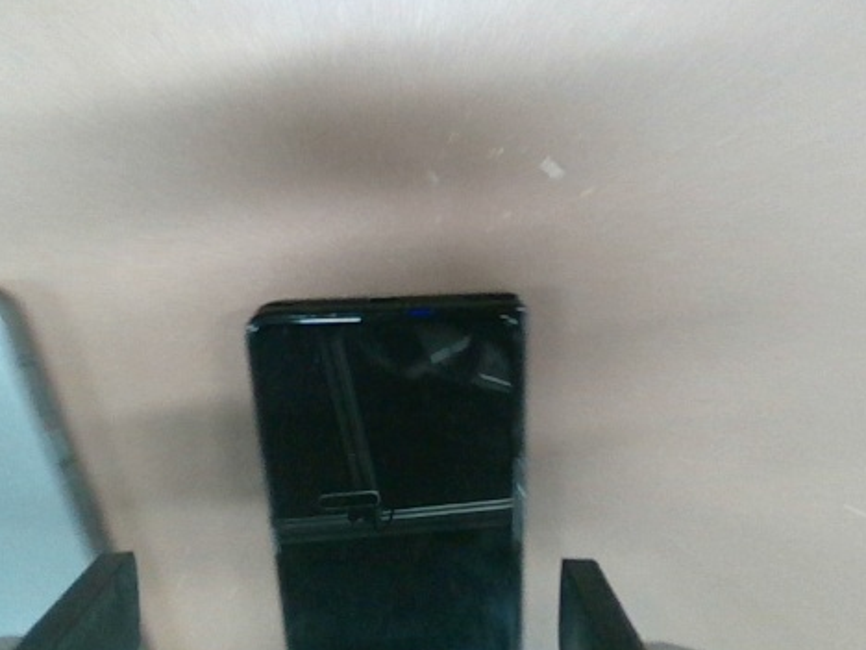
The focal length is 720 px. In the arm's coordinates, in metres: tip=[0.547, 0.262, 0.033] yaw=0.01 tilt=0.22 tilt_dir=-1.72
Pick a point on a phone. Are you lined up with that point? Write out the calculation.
Phone: at (391, 517)
Going straight down, the gripper lands at: (367, 497)
Gap right in the picture ≈ 0.006 m
Gap up in the picture ≈ -0.006 m
Picture right, in the arm's axes = (cos(yaw), sin(yaw)) = (cos(0.01), sin(0.01)) = (1.000, 0.010)
Picture up, in the arm's axes = (-sin(yaw), cos(yaw)) = (-0.010, 1.000)
Move = gap right × picture right + gap up × picture up = 0.006 × (1.000, 0.010) + (-0.006) × (-0.010, 1.000) = (0.006, -0.006) m
Goal = tip + move = (0.547, 0.262) + (0.006, -0.006) = (0.553, 0.256) m
Length of the move = √(0.006² + (-0.006)²) = 0.008 m
Lined up (within 0.02 m)? 0.008 < 0.02, so yes
